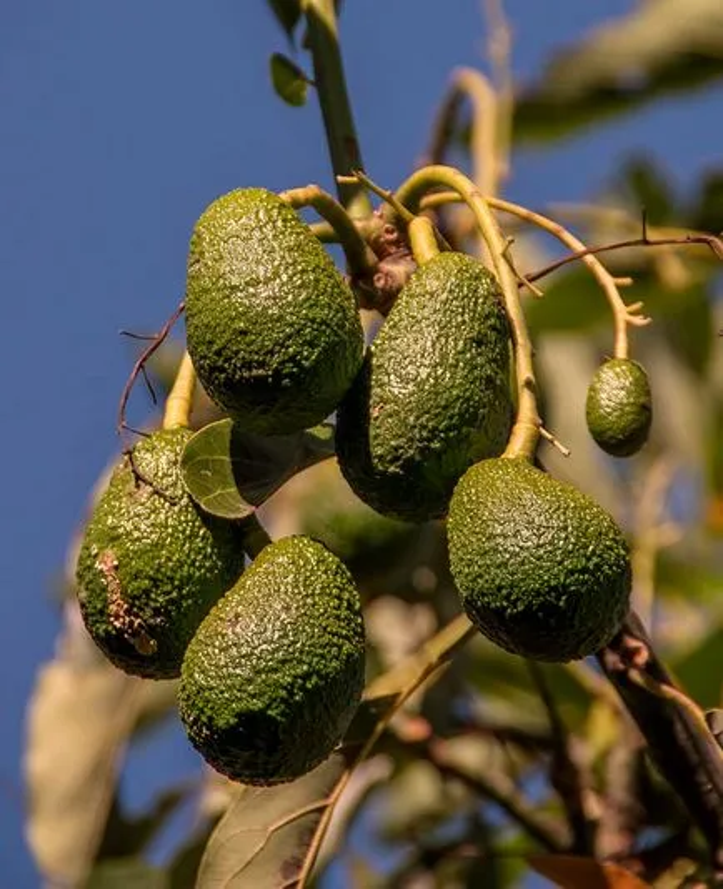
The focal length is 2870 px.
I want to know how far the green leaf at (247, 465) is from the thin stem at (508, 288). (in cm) 12.2 cm
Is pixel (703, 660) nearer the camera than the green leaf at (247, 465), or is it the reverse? The green leaf at (247, 465)
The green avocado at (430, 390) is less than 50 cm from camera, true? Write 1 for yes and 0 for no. 0
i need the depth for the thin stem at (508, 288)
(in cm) 109.3 cm
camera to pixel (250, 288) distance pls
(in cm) 106.4 cm
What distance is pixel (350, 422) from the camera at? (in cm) 107.7 cm
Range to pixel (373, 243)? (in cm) 116.6 cm
